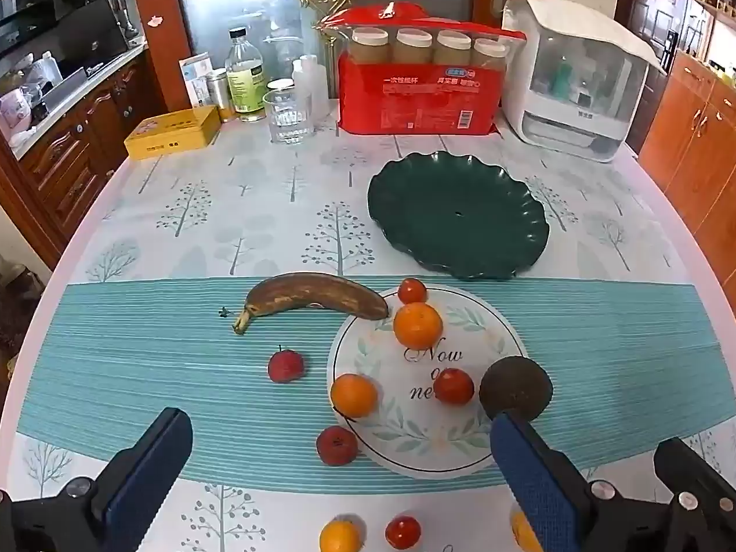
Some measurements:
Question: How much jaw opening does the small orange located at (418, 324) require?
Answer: 1.8in

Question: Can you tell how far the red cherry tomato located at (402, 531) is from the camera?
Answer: 9.1in

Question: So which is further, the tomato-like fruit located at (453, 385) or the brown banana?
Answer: The brown banana

